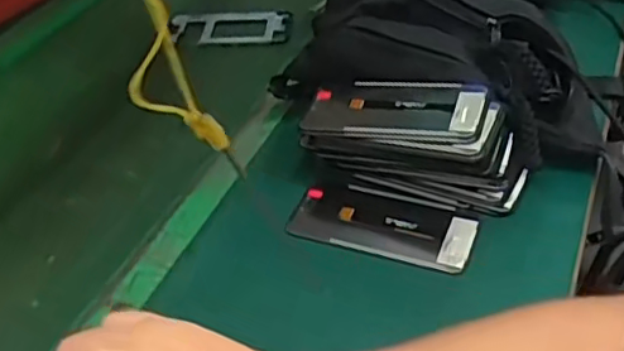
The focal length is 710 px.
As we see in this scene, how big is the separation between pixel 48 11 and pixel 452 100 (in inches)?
19.56

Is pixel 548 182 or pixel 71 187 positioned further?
pixel 71 187

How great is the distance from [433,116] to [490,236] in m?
0.112

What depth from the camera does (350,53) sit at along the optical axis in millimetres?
666

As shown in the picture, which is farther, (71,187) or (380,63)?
(71,187)

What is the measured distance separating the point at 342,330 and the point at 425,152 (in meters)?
0.163

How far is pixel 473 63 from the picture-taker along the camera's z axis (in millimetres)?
633

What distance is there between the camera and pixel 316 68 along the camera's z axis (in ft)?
2.294

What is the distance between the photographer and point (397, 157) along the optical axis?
601mm

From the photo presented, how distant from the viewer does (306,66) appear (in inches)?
27.71

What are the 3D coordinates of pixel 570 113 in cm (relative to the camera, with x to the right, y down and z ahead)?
(22.8, -5.5, 62.1)

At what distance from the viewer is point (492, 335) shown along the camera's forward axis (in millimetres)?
348

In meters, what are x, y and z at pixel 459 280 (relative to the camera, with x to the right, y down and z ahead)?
(0.118, 0.084, 0.560)

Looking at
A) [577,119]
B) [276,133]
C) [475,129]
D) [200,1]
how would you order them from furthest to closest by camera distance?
1. [200,1]
2. [276,133]
3. [577,119]
4. [475,129]

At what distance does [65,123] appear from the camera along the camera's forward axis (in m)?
0.760

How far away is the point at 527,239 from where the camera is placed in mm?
583

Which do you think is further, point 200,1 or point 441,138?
point 200,1

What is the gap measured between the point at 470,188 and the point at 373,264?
110 mm

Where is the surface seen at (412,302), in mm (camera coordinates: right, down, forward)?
(81, 103, 568)

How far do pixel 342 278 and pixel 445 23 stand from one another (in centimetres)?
25.3

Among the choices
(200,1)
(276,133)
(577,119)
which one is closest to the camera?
(577,119)

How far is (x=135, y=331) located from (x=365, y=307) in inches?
12.21

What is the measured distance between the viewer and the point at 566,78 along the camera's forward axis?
2.087 feet
